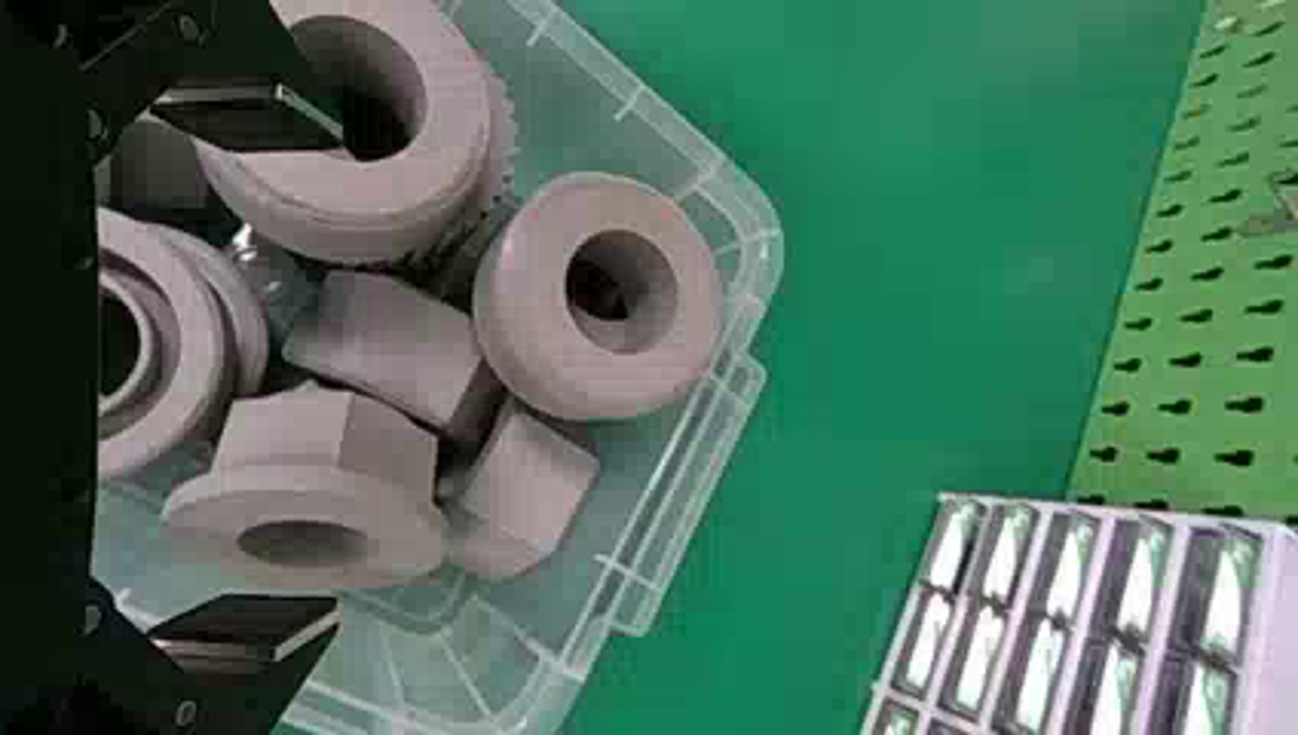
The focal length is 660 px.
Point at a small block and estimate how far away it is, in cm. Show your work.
Position in the image: (518, 491)
Endpoints: (465, 564), (555, 432)
Apparent size = sqrt((555 - 465)**2 + (564 - 432)**2) = 160 px
True size ~ 7.8 cm
Depth = focal length * true size / apparent size = 660 * 7.8 / 160 = 32.2 cm
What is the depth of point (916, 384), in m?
0.553
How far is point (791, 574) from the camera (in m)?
0.480
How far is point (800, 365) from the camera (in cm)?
50.3
